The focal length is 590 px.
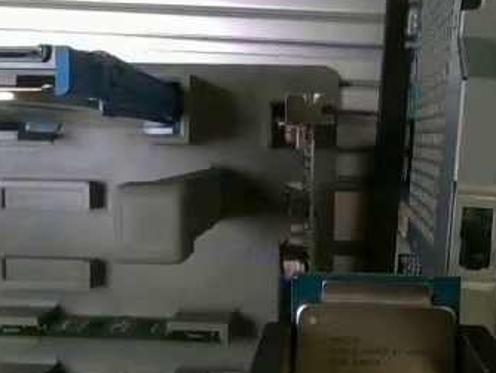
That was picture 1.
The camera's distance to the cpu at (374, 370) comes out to 141 millimetres.
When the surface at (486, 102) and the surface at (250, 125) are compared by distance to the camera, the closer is the surface at (486, 102).
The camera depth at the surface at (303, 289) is 153 millimetres.
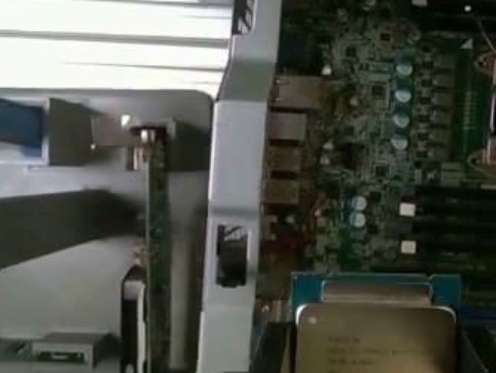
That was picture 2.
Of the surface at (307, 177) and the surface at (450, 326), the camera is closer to the surface at (450, 326).
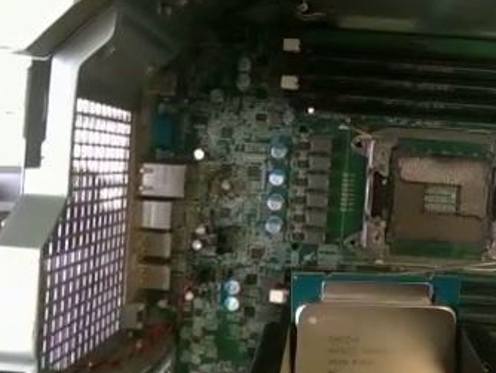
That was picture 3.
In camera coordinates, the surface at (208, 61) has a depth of 341 millimetres.
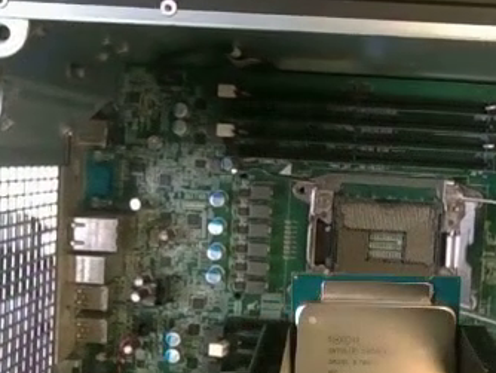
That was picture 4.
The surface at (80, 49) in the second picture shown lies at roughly 375 millimetres from the camera.
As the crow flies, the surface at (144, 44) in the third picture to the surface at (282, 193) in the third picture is 124 millimetres.
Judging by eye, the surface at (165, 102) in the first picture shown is 299 millimetres from the camera.
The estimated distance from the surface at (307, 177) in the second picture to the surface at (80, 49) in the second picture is 163 millimetres.
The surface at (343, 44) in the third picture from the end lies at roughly 333 millimetres from the camera.
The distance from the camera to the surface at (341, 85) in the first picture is 345 millimetres.
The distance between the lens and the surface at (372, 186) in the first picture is 341 millimetres.
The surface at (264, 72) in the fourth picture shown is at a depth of 320 millimetres.
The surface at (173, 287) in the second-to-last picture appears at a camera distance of 343 millimetres.
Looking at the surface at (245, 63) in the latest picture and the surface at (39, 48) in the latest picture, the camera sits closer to the surface at (39, 48) in the latest picture.
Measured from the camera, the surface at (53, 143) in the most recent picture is 291 millimetres away.
